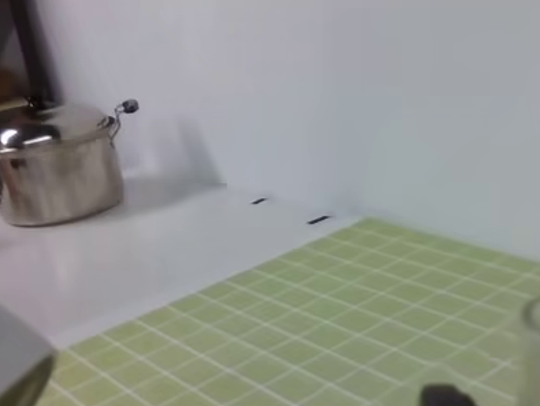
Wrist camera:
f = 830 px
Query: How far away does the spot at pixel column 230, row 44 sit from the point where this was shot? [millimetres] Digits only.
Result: 1229
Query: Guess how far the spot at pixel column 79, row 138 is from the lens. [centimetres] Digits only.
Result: 130.1
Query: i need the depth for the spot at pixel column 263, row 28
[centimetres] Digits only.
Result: 115.4
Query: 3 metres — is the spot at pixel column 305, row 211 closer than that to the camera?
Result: yes
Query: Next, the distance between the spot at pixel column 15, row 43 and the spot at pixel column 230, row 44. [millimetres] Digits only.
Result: 849
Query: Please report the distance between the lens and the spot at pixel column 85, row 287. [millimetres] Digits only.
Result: 1011
